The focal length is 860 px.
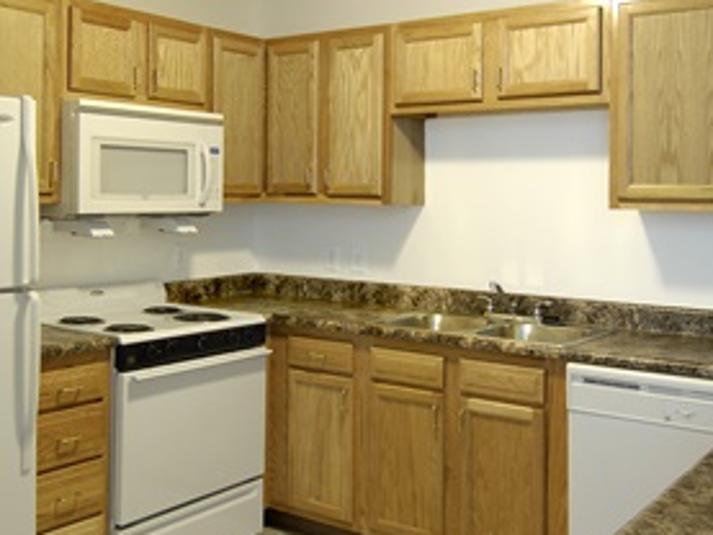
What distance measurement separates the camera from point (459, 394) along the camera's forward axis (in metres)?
3.18

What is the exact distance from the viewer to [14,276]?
2.52 m

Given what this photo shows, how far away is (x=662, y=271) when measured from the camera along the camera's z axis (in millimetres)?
3303

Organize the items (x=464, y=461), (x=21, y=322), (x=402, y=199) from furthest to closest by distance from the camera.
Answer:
(x=402, y=199)
(x=464, y=461)
(x=21, y=322)

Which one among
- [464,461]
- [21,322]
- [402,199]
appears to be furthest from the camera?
[402,199]

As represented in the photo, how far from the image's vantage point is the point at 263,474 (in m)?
3.68

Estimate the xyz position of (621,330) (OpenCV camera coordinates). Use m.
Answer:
(1.03, 0.24, 3.34)

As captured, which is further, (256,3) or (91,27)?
(256,3)

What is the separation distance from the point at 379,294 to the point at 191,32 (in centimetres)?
146

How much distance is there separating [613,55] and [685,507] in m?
2.13

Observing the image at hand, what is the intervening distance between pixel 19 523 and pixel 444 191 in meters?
2.22

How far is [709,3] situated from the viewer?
9.49 feet

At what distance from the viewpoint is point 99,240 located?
3.69 metres

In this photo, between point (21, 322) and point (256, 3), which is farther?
point (256, 3)

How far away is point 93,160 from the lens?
3.20 meters

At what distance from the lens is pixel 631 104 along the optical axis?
3.06 meters

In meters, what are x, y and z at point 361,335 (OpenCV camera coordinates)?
(0.02, 0.27, 3.43)

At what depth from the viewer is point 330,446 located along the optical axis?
355 centimetres

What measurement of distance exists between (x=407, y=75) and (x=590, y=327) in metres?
1.29

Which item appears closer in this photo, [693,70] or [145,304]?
[693,70]

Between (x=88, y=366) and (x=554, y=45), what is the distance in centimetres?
207

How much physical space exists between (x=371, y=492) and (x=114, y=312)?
1335mm

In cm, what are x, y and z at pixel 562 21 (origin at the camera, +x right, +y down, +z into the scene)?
(77, -92, 322)
